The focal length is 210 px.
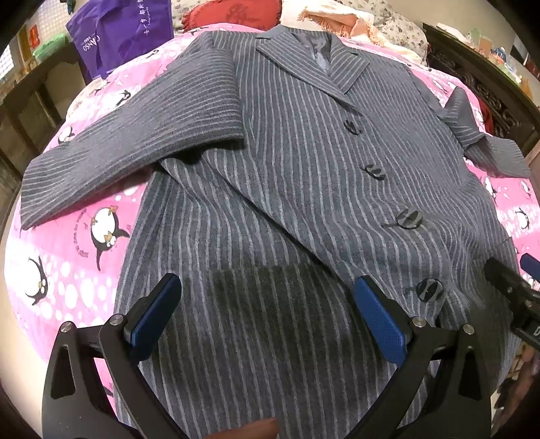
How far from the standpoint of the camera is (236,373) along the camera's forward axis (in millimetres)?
100

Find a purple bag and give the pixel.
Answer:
(118, 37)

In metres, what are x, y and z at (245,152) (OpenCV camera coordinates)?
(-0.020, -0.060, 0.176)

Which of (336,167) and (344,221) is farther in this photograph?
(336,167)

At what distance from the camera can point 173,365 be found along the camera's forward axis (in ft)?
0.33

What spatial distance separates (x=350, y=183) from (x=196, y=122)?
0.483 ft

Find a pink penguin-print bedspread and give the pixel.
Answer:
(61, 243)

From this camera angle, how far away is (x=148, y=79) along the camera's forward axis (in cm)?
24.8

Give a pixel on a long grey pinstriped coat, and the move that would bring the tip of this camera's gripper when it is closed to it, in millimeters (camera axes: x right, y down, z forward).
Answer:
[287, 162], offset (17, -86, 47)

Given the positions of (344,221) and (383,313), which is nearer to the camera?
(383,313)

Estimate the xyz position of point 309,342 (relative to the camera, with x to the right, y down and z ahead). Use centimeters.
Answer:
(2.5, 7.4, 10.8)

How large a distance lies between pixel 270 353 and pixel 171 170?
0.16 meters

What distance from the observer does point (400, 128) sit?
0.712ft

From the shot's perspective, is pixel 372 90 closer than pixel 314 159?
No

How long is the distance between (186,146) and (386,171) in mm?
191

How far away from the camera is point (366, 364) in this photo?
9.4cm

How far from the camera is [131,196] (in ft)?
0.55

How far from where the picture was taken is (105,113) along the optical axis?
21.7cm

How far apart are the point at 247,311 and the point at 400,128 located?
27.9cm

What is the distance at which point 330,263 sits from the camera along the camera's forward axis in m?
0.13
